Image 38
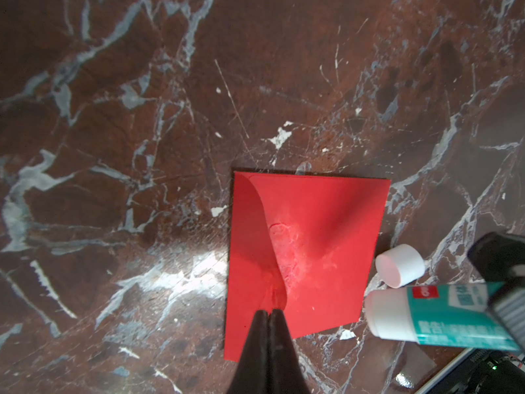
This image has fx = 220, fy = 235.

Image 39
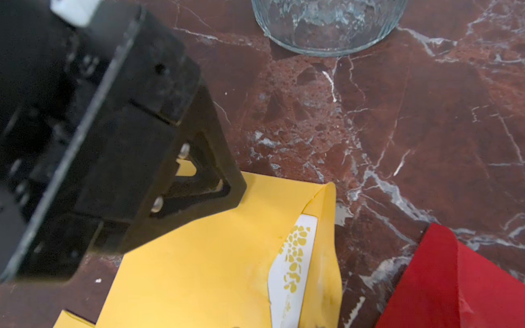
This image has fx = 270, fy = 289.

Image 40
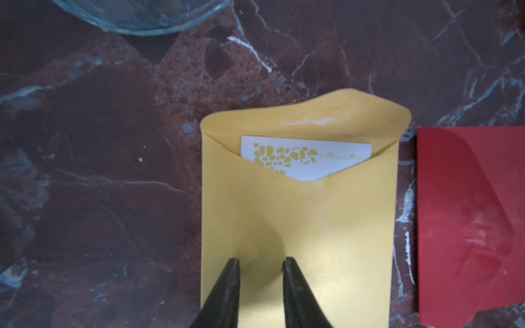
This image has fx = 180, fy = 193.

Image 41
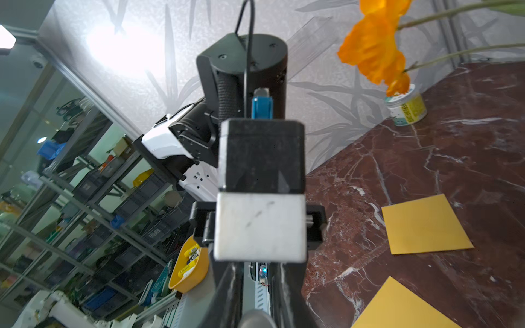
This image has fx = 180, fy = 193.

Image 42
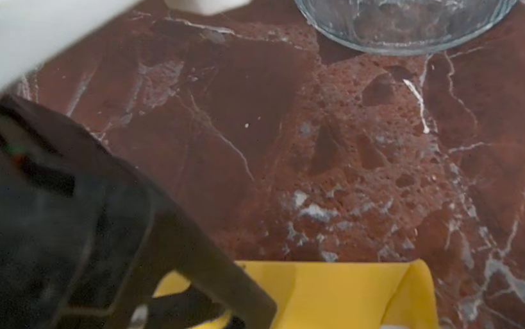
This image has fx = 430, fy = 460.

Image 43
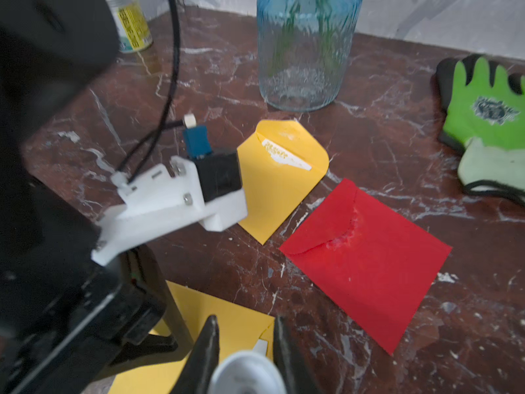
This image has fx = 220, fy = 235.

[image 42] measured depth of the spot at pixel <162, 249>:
91 mm
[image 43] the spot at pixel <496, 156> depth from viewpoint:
260 mm
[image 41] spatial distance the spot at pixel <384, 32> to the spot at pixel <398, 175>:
439 mm
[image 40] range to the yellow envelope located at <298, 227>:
101 mm
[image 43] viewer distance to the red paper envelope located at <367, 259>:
207 mm
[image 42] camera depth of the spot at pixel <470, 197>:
155 mm
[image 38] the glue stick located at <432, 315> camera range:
91 mm
